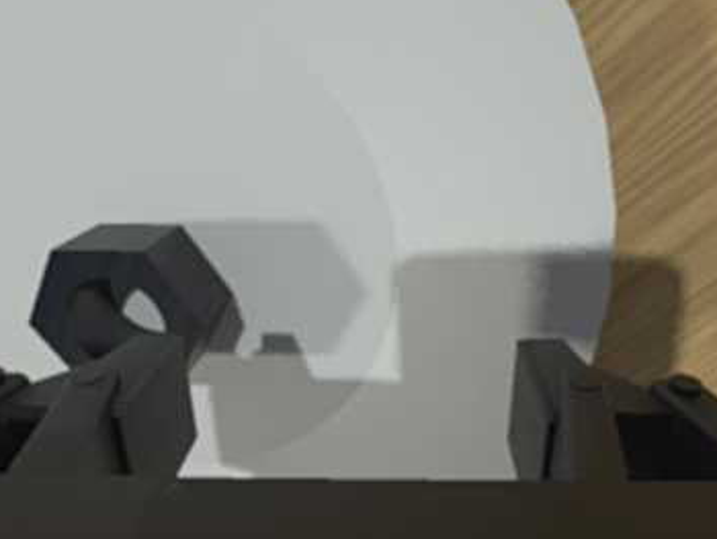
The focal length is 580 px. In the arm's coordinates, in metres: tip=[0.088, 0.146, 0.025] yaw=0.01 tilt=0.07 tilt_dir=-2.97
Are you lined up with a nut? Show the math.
Nut: at (140, 263)
Going straight down, the gripper lands at: (379, 287)
Gap right in the picture ≈ -0.053 m
Gap up in the picture ≈ 0.013 m
Picture right, in the arm's axes = (cos(yaw), sin(yaw)) = (cos(0.01), sin(0.01)) = (1.000, 0.010)
Picture up, in the arm's axes = (-sin(yaw), cos(yaw)) = (-0.010, 1.000)
Move = gap right × picture right + gap up × picture up = -0.053 × (1.000, 0.010) + 0.013 × (-0.010, 1.000) = (-0.053, 0.012) m
Goal = tip + move = (0.088, 0.146) + (-0.053, 0.012) = (0.035, 0.158) m
Length of the move = √((-0.053)² + 0.012²) = 0.054 m
Lined up (within 0.02 m)? 0.054 ≥ 0.02, so no
